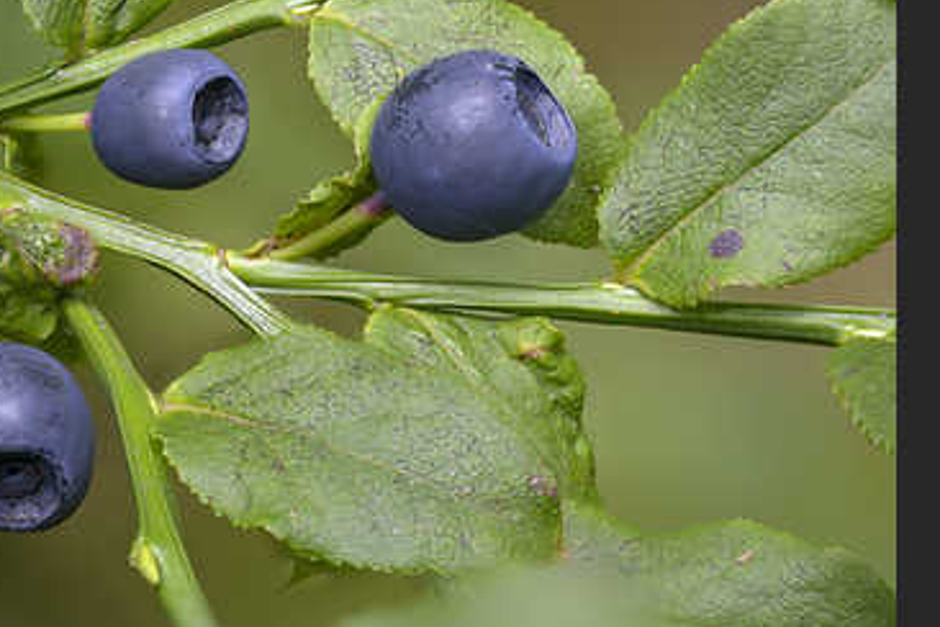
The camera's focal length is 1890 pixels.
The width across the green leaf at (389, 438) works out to 1 centimetre.
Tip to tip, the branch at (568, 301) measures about 3 centimetres.
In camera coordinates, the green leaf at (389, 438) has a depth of 7 centimetres.
